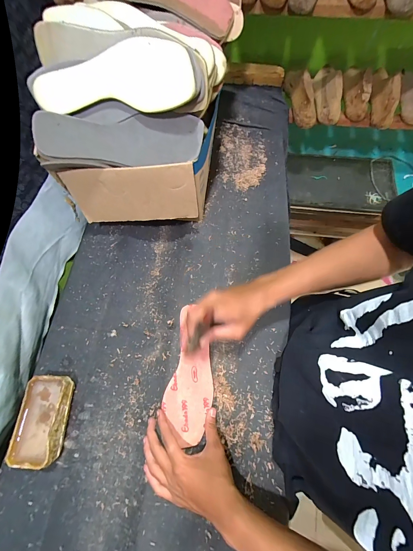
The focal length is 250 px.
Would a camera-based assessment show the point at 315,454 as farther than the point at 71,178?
No

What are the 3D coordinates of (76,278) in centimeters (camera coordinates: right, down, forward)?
(-27.2, 0.7, 52.3)

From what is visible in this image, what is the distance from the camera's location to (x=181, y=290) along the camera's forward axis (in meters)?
0.517

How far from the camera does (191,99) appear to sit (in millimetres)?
360

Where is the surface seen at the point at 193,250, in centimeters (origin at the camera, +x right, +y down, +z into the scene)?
(-2.9, -5.6, 54.8)

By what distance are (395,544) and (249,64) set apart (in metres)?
0.995

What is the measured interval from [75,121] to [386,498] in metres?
0.547

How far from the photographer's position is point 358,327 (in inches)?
11.06

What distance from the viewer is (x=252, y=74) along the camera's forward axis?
74.5cm

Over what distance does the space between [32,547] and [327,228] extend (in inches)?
51.11

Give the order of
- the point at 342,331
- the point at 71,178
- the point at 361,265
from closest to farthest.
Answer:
1. the point at 342,331
2. the point at 361,265
3. the point at 71,178

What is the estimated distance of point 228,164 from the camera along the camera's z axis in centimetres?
63.2

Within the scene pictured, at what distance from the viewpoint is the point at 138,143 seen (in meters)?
0.404

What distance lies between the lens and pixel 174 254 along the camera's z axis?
56.6 centimetres

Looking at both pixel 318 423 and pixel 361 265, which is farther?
pixel 361 265

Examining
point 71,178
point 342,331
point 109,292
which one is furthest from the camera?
point 109,292

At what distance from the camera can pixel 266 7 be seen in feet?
1.656

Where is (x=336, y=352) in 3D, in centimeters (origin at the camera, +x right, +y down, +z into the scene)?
(14.6, 8.7, 28.0)

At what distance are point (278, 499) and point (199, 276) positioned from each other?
392 mm

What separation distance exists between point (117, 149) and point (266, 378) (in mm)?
464

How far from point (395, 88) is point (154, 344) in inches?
33.63

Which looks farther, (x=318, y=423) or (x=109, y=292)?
(x=109, y=292)

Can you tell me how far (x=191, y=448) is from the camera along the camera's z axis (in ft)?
1.340
